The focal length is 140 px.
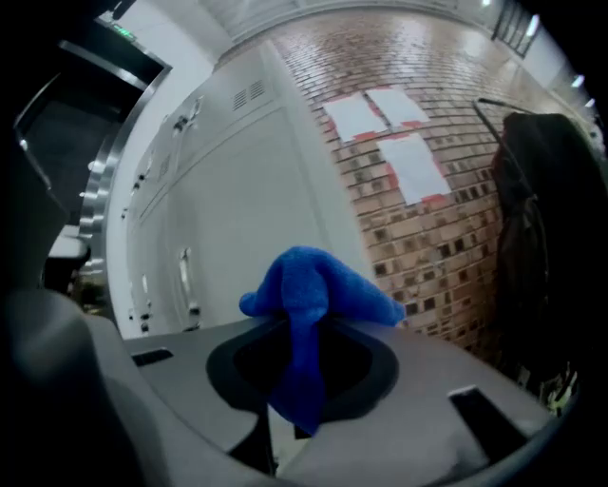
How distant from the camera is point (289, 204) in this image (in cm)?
13.5

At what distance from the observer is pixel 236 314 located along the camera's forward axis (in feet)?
0.489

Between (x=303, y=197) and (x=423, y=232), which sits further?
(x=423, y=232)

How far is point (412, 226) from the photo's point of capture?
0.450 m

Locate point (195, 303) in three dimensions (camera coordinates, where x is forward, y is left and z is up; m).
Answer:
(0.175, 0.165, -0.095)

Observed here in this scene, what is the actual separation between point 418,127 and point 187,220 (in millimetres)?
873

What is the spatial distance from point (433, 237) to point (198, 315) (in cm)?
69.4

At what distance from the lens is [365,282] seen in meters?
0.097

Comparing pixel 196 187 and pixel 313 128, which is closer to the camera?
pixel 313 128

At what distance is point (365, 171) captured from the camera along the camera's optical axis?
0.510 m

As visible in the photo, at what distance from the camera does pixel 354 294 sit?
0.092 m

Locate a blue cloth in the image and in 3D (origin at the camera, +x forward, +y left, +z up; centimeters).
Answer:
(309, 295), at (9.0, -0.3, -3.6)

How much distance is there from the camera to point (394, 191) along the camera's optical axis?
0.473m

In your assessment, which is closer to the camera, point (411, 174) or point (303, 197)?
point (303, 197)

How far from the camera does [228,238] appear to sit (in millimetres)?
156

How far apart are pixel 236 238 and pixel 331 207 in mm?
108

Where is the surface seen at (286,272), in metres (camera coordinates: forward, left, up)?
(0.095, 0.012, -0.021)

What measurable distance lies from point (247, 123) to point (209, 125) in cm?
11.8
